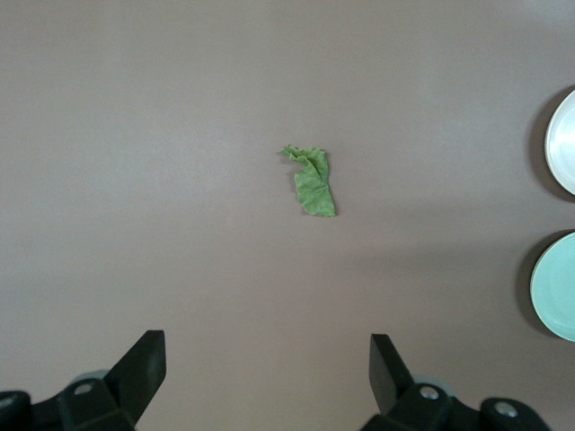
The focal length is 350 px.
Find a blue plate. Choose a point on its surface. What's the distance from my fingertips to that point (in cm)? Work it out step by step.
Where the fingertips would meet: at (268, 350), depth ≈ 16.4 cm
Blue plate: at (553, 273), depth ≈ 58.8 cm
Ahead = object depth − fingertip depth = 58.8 − 16.4 = 42.4 cm
Right of the fingertips ≈ 46.0 cm
Down from the fingertips ≈ 3.0 cm
Total distance = √(ahead² + right² + down²) = √(42.4² + 46.0² + 3.0²) = 62.6 cm
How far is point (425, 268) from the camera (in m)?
0.606
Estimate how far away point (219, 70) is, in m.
0.576
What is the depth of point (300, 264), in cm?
61.0
